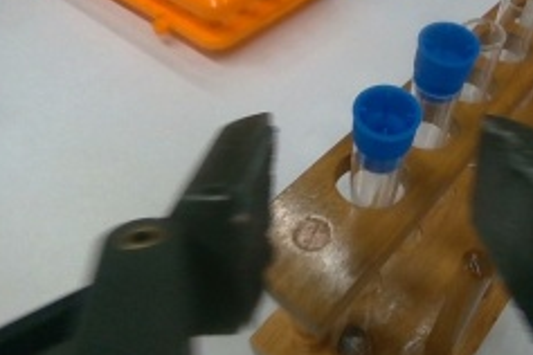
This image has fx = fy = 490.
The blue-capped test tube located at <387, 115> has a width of 13mm.
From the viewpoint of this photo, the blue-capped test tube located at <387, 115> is 123mm away.
